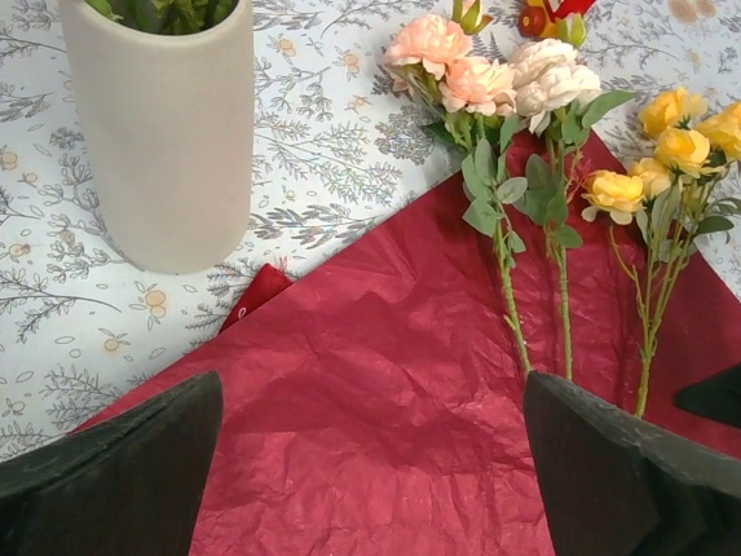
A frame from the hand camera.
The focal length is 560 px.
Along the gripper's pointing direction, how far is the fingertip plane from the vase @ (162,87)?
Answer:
12.9cm.
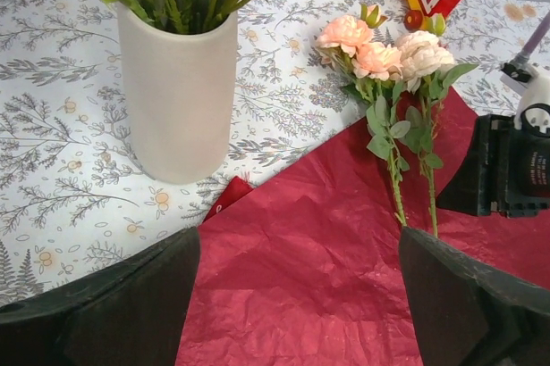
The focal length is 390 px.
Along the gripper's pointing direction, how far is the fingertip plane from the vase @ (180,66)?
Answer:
13.4cm.
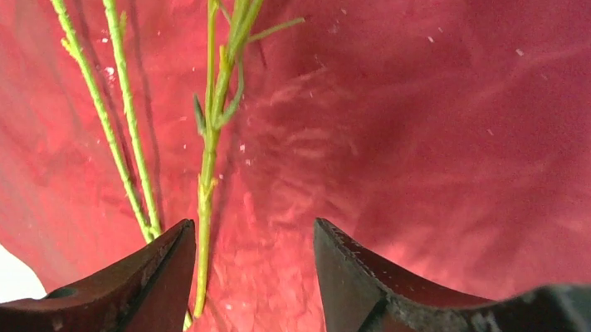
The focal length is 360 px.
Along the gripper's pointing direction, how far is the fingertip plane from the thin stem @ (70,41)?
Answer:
11.0cm.
